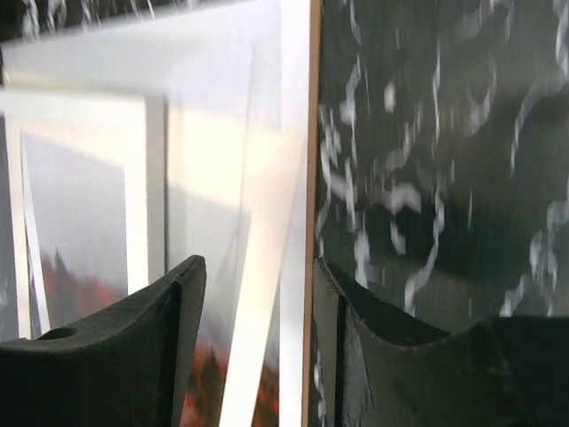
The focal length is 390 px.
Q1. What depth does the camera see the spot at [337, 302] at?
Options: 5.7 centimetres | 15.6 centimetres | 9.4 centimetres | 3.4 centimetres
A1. 9.4 centimetres

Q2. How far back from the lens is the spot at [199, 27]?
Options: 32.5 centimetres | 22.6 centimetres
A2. 22.6 centimetres

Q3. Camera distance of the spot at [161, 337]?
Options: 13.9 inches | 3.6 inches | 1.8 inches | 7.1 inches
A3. 3.6 inches

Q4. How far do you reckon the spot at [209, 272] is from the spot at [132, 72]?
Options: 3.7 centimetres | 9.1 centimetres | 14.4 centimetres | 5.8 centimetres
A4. 14.4 centimetres

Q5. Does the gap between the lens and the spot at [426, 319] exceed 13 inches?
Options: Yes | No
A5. No

